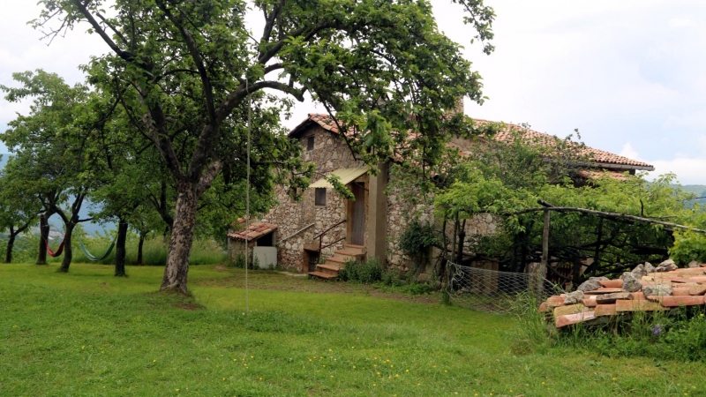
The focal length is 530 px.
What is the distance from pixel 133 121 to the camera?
387 inches

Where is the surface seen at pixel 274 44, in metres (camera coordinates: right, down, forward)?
(-1.34, -2.65, 9.09)

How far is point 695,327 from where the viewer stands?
5.24 m

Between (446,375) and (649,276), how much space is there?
3.03m

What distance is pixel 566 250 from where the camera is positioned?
9.95m

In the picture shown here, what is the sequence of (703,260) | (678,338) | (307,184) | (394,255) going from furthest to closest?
(394,255) → (307,184) → (703,260) → (678,338)

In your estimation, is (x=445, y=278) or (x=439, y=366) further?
(x=445, y=278)

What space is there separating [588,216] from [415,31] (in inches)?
173

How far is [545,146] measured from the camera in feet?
40.3

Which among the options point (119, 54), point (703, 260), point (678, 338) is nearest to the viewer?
point (678, 338)

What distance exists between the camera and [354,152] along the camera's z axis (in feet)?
33.3

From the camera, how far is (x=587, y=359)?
5.32 metres

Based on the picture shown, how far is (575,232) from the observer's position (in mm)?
9922

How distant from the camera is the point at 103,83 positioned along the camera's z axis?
9.26 metres

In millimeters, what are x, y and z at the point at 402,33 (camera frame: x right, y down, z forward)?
(773, -2551, 8195)

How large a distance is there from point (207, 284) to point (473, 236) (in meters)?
7.58

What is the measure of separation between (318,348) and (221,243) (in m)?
18.2

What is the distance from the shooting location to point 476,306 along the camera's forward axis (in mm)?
11062

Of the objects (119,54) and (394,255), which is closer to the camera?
(119,54)

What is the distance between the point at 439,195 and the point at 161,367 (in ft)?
21.5

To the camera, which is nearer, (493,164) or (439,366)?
(439,366)

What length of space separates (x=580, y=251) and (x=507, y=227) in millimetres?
1380

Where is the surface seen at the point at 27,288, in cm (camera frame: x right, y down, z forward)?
(-585, 161, 951)
